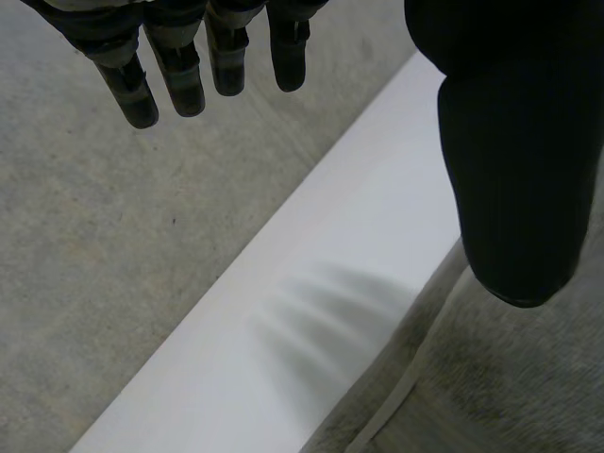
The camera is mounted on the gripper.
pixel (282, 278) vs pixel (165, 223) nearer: pixel (282, 278)
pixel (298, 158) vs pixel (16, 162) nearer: pixel (16, 162)
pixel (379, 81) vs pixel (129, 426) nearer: pixel (129, 426)
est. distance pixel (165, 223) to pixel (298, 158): 22.1 centimetres
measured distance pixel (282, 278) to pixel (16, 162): 33.4 centimetres
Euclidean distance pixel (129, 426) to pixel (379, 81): 61.5 centimetres
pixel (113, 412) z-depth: 45.1 centimetres
